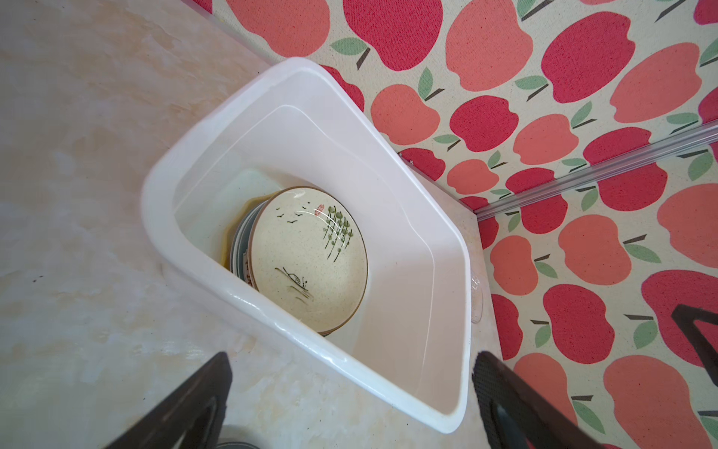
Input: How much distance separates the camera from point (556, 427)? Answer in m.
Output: 0.061 metres
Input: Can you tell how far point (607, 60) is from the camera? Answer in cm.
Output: 49.2 centimetres
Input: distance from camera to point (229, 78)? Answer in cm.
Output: 39.7 centimetres
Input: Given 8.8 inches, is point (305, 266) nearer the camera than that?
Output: no
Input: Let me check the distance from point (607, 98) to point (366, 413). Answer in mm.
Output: 781 millimetres
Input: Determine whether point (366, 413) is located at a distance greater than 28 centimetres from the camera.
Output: yes
